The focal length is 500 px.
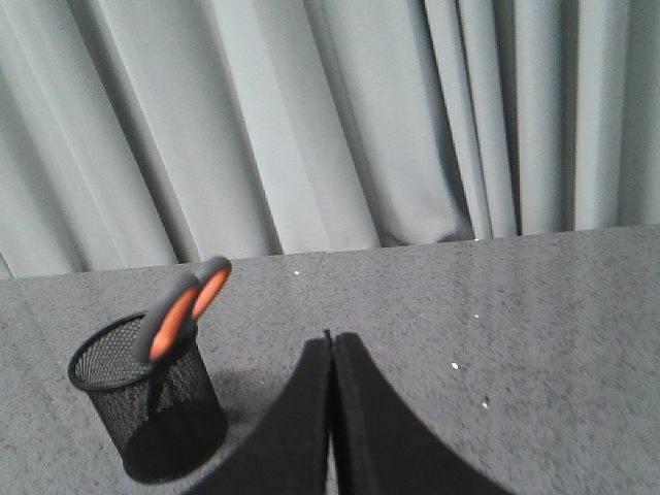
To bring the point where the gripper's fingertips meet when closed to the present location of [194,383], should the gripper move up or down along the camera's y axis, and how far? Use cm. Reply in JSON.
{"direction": "down", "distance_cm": 7.1}

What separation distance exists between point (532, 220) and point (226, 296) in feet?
1.194

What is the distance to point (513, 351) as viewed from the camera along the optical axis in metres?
0.412

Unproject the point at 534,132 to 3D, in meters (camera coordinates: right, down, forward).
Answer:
(0.213, -0.111, 0.539)

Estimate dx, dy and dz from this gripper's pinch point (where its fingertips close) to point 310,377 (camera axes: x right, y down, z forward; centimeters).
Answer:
(-0.5, -0.6, -2.6)

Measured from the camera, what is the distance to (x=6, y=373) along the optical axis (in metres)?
0.529

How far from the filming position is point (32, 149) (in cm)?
68.4

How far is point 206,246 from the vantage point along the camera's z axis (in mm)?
666

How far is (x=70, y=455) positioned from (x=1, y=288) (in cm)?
42.6

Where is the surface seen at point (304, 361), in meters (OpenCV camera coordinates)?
(-0.006, 0.024, 0.098)

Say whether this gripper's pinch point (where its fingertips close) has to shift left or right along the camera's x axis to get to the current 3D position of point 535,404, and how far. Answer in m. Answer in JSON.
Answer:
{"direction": "right", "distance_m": 0.142}

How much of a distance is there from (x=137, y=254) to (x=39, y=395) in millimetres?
241

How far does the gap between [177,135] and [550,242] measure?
434mm

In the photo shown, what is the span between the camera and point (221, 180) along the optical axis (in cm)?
62.0

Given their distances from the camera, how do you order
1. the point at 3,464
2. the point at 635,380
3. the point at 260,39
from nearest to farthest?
the point at 635,380, the point at 3,464, the point at 260,39

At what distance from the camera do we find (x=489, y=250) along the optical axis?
555 millimetres

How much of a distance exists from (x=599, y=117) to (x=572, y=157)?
5.8 centimetres

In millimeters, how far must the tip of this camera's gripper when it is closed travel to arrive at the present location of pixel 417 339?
344

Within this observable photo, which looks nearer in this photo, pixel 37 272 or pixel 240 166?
pixel 240 166

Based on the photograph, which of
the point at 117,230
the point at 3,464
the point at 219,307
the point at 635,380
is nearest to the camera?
the point at 635,380

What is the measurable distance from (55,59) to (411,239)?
464 mm

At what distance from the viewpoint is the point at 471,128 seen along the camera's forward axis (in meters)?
0.544

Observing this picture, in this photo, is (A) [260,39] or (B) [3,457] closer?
(B) [3,457]

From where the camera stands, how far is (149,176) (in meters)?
0.658

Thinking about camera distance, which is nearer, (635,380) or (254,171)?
(635,380)

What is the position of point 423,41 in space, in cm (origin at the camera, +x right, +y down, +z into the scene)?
(9.2, -20.2, 52.5)

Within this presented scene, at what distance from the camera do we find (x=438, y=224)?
626 millimetres
